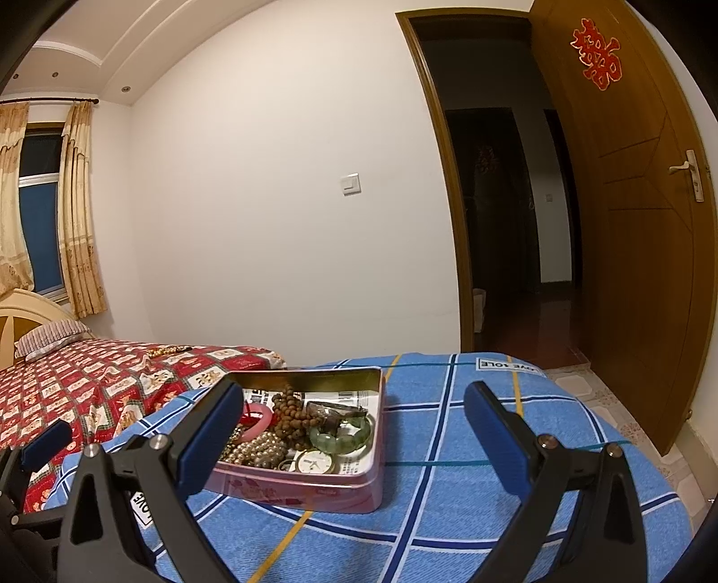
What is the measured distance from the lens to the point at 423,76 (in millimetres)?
950

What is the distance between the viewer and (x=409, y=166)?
3.688ft

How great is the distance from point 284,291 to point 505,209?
2311mm

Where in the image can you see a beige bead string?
(164, 351)

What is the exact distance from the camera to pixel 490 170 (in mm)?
2283

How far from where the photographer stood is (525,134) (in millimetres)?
2048

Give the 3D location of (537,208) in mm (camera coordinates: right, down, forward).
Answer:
(1954, -1022, 2253)

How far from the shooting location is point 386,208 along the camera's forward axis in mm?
1209

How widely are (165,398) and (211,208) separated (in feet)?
4.671

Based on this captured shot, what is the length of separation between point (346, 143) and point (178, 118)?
137.2 cm

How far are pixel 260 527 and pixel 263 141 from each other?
62.99 inches

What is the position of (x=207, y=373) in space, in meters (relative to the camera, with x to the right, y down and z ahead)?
(-0.274, 0.130, 0.465)

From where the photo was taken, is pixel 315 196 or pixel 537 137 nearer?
pixel 315 196

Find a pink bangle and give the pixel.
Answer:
(263, 419)

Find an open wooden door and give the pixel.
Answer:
[628, 224]

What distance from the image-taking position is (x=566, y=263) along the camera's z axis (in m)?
2.302

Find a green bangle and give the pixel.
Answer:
[341,437]

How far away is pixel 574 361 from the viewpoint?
1.269 m

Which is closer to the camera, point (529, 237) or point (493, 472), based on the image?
point (493, 472)

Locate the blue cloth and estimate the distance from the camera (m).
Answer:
(471, 449), 0.195 m

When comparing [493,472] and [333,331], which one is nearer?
[493,472]

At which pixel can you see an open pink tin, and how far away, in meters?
(314, 487), 0.158 meters

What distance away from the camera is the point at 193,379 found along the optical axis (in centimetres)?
44.1
